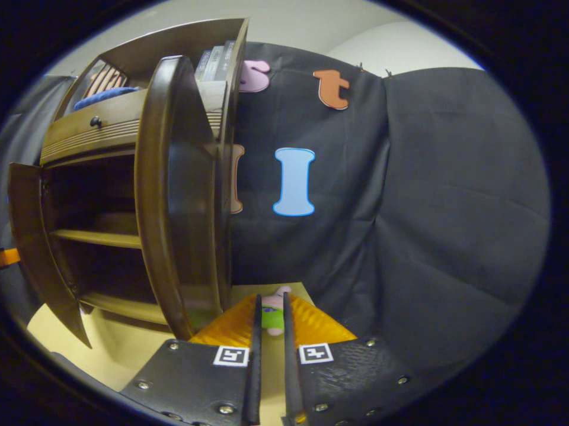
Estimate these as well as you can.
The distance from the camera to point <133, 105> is 21.3 centimetres.
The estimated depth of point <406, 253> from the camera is 68.0 centimetres.
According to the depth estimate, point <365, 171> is 79.0 centimetres from the camera.
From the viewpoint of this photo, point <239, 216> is 72.3 centimetres away.
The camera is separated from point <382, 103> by 72.2 centimetres.
